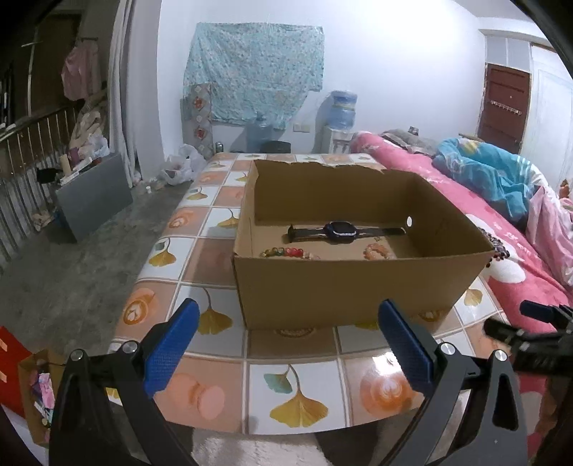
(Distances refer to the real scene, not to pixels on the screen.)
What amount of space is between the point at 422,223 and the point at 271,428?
36.9 cm

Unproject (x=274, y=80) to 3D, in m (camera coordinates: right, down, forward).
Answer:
(-0.115, -1.503, 1.657)

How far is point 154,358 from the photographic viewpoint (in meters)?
0.060

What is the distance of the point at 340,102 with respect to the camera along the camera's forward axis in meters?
1.676

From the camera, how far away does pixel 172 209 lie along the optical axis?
1272 mm

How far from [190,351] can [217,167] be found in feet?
1.728

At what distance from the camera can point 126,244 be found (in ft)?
3.224

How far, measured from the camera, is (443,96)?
162.6 centimetres

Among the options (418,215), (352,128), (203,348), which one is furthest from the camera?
(352,128)

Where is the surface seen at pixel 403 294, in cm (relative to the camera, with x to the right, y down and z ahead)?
(12.1, 5.5, 20.3)

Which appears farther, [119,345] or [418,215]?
[418,215]

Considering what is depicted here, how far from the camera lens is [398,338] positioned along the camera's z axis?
8.2cm

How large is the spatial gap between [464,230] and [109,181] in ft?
5.448

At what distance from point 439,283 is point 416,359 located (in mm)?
178

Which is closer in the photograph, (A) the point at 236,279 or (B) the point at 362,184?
(A) the point at 236,279

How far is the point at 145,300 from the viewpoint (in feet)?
0.769

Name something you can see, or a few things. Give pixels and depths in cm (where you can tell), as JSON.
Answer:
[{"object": "beaded bracelets", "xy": [287, 252]}, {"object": "watch", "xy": [338, 231], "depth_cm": 34.5}, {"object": "cardboard box", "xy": [355, 287], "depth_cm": 18.4}, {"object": "counter", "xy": [201, 222], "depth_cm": 37.3}]

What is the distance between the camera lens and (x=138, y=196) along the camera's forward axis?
1.389 metres
